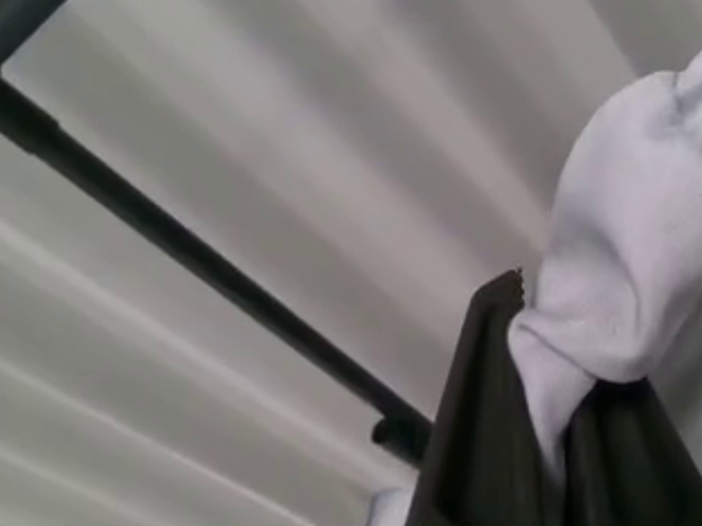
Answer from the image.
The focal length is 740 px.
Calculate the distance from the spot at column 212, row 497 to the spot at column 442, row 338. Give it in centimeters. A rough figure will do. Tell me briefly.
Best guess: 57 cm.
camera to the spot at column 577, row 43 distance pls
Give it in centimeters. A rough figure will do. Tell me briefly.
It's 106 cm away.
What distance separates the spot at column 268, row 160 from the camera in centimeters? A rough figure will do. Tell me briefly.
I'd estimate 113 cm.
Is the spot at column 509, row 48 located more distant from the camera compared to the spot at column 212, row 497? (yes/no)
No.
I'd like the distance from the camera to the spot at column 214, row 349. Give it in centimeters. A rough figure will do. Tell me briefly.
I'd estimate 133 cm.
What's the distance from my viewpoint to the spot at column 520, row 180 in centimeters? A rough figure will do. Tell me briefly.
I'd estimate 118 cm.
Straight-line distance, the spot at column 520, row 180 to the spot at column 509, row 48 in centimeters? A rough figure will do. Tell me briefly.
I get 22 cm.
